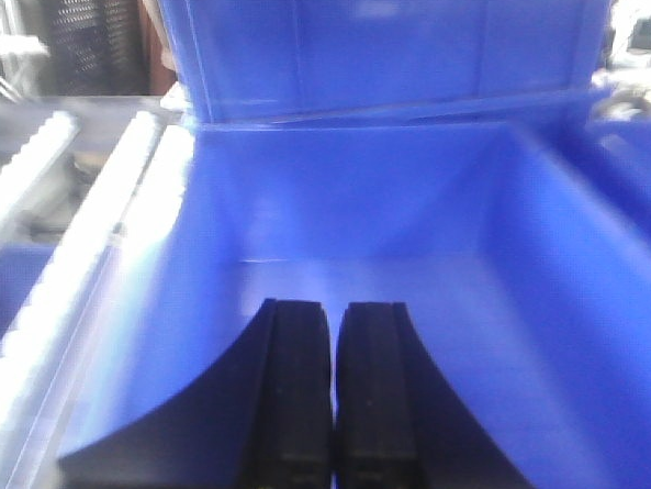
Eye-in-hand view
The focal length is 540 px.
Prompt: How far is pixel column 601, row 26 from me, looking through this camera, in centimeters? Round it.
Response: 55 cm.

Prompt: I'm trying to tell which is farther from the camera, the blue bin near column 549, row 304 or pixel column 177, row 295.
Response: The blue bin near column 549, row 304.

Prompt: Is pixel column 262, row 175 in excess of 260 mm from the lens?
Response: Yes.

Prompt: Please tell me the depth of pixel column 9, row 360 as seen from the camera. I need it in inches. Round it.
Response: 20 in.

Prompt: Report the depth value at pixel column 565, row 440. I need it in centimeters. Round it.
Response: 45 cm.

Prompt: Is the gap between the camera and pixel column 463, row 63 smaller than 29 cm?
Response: No.

